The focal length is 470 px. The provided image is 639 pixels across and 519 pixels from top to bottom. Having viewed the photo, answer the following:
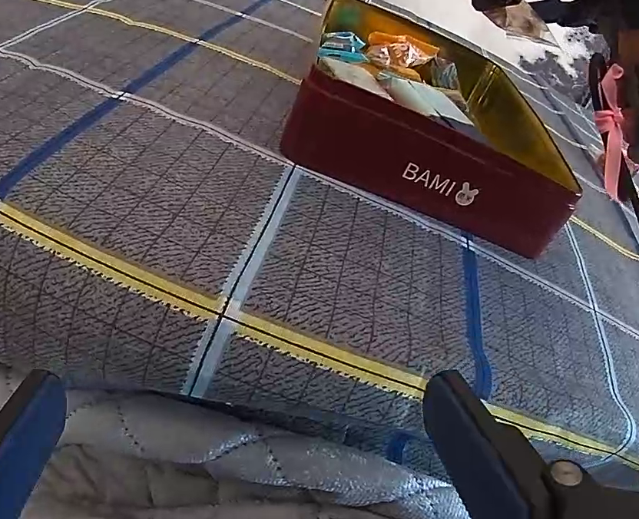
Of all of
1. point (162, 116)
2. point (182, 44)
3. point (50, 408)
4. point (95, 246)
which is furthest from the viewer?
point (182, 44)

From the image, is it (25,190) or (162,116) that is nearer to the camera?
(25,190)

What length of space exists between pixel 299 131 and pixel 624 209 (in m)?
0.405

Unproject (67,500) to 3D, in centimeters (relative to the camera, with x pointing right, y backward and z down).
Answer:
(-13.3, -20.9, 13.5)

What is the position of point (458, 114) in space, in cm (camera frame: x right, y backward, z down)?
(10.1, -31.5, -10.0)

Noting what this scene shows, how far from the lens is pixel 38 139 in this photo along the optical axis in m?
0.185

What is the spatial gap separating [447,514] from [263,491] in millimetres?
81

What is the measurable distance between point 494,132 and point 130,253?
34.2 centimetres

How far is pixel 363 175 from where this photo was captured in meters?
0.247

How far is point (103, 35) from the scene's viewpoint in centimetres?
28.3

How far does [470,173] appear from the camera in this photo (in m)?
0.241

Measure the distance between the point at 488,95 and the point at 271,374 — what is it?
0.374m

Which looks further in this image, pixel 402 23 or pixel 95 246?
pixel 402 23

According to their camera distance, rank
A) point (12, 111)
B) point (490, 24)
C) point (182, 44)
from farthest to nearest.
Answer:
1. point (490, 24)
2. point (182, 44)
3. point (12, 111)

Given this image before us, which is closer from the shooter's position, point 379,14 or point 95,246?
point 95,246

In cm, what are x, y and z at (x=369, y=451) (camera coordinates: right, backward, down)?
(2.3, -19.0, 8.1)

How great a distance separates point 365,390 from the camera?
6.66 inches

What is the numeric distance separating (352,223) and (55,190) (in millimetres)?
136

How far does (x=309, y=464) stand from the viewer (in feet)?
0.591

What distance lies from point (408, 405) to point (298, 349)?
4.8 cm

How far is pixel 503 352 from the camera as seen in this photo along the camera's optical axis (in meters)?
0.205

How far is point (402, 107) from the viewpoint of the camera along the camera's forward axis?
8.71 inches

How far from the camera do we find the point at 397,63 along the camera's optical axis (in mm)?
383
